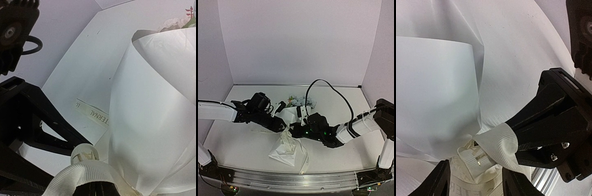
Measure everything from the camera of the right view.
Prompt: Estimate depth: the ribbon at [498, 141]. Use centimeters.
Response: ~8 centimeters

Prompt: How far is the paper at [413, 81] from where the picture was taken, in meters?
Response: ~0.07 meters

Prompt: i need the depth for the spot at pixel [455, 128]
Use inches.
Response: ~4 inches

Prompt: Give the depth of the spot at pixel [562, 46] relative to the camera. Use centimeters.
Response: ~51 centimeters

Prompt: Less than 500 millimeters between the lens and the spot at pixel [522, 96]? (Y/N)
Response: Y

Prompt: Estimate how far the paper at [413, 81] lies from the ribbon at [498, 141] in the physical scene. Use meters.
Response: ~0.06 meters

